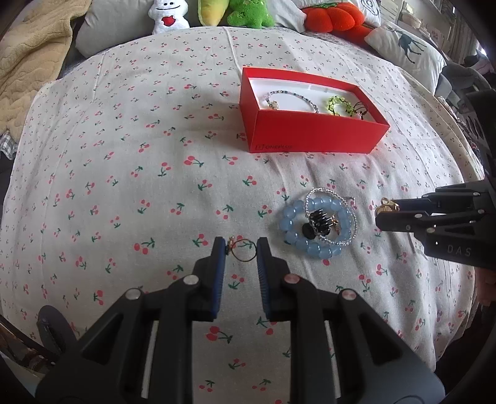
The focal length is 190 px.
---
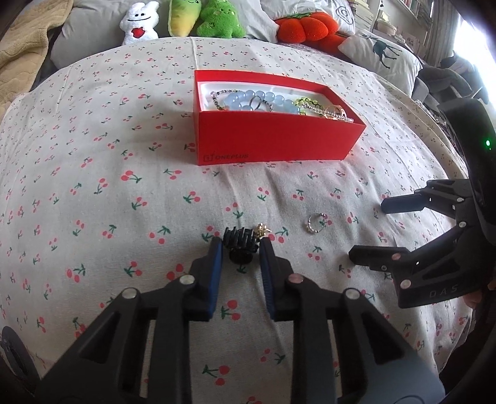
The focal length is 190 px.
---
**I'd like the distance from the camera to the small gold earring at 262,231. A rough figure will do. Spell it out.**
fourteen centimetres

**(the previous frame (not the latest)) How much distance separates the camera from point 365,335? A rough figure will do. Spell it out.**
four centimetres

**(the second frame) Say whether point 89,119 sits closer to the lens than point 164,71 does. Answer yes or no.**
yes

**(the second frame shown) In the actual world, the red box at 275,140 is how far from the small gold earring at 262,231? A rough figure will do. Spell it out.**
eight centimetres

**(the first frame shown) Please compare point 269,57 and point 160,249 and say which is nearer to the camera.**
point 160,249

